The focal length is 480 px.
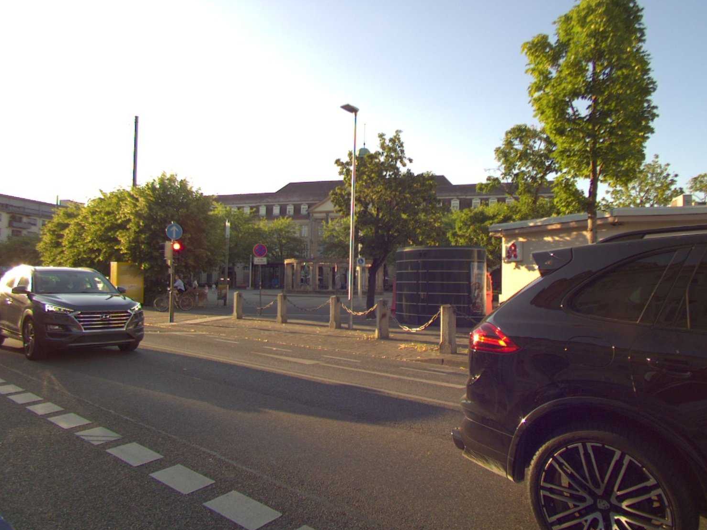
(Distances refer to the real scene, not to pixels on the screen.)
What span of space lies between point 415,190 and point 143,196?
16.6m

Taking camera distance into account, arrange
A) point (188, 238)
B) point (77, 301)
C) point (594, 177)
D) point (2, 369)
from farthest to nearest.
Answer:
point (188, 238) → point (594, 177) → point (77, 301) → point (2, 369)

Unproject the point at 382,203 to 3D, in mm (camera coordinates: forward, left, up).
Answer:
(19017, -1172, 2391)

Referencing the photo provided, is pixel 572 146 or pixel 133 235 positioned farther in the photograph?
pixel 133 235

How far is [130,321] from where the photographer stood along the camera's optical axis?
29.9ft

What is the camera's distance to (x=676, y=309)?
2.40 m

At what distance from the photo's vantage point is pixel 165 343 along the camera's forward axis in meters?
11.2

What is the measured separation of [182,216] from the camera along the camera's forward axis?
84.6 feet

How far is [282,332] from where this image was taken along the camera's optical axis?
15002 millimetres

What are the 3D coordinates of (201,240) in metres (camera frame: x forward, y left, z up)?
(26.35, 8.37, 1.34)

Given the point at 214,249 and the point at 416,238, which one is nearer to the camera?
the point at 416,238

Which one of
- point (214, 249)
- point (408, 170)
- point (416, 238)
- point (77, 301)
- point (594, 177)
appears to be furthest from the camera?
point (214, 249)

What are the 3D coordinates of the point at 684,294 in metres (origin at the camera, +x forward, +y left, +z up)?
(2.31, -1.59, -0.14)

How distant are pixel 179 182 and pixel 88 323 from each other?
19857 millimetres

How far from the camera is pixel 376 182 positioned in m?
21.3

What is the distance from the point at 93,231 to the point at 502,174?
25810 mm

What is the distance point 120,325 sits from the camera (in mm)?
8970

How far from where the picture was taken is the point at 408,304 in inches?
658

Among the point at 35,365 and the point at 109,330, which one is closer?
the point at 35,365

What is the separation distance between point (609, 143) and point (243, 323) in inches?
529

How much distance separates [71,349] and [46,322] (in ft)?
4.37

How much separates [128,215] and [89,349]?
724 inches

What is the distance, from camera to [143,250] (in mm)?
25174
